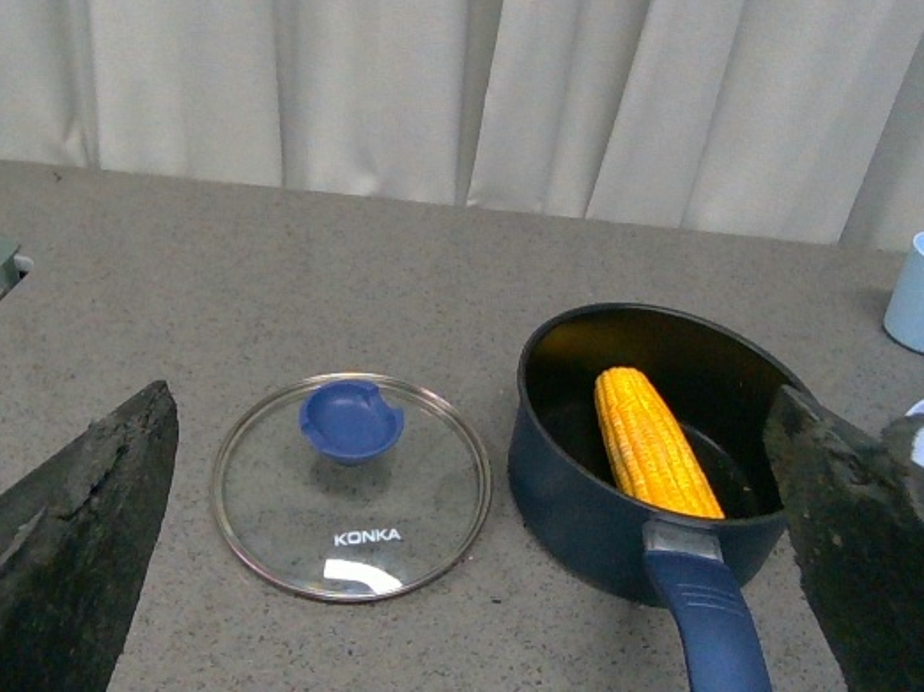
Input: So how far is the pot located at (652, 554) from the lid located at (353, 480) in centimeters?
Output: Around 18.1 cm.
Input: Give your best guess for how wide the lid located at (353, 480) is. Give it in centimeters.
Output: Close to 16.4 cm.
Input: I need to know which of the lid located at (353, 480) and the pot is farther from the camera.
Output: It would be the lid.
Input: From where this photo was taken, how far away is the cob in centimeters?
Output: I'd estimate 37.8 cm.
